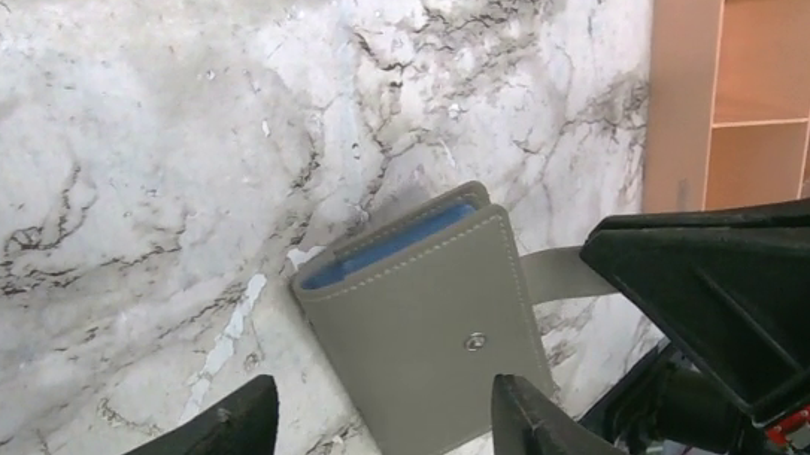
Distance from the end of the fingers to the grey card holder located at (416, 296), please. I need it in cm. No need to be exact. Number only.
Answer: 7
